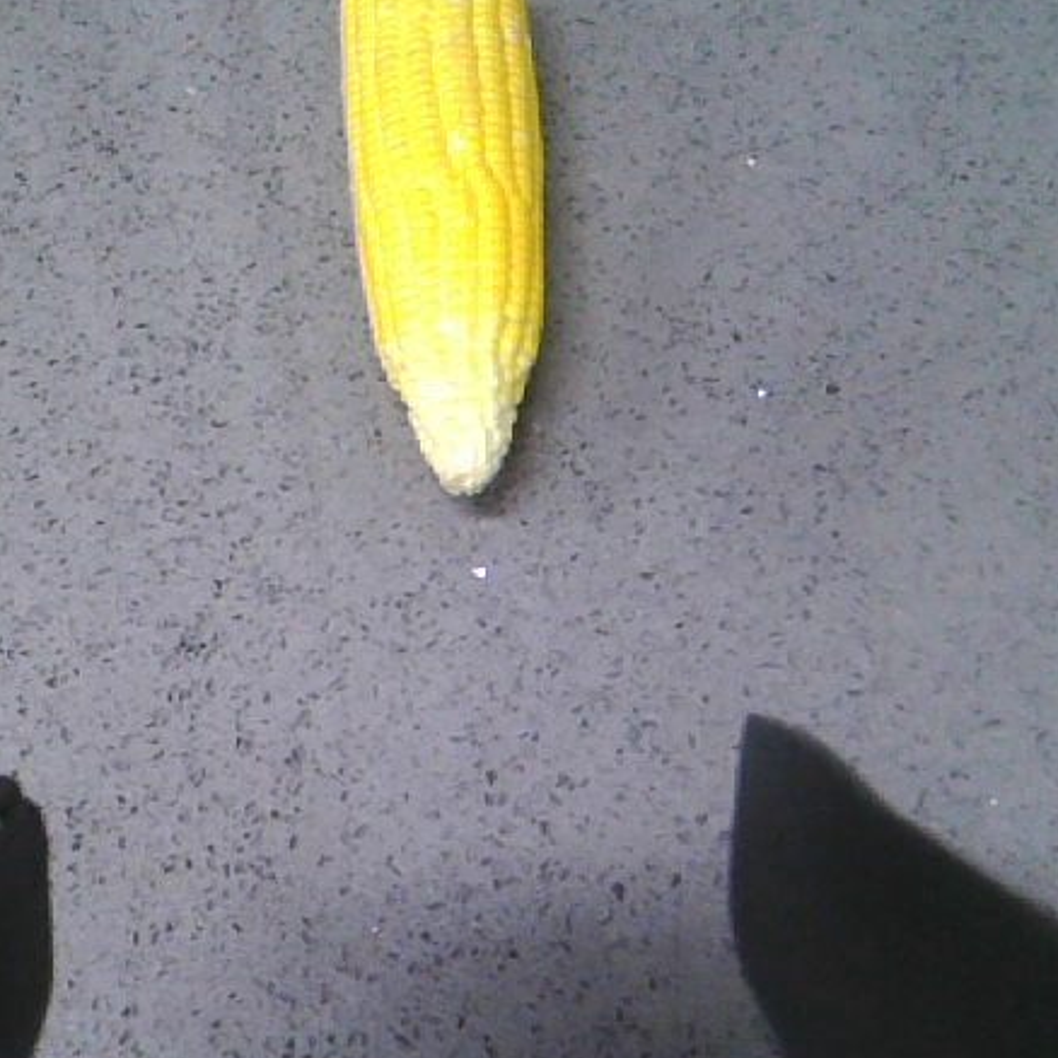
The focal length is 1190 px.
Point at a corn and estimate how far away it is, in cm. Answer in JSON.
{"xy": [443, 126], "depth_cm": 28.6}
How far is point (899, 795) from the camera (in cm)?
24.4
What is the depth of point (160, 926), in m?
0.23
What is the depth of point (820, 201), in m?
0.33
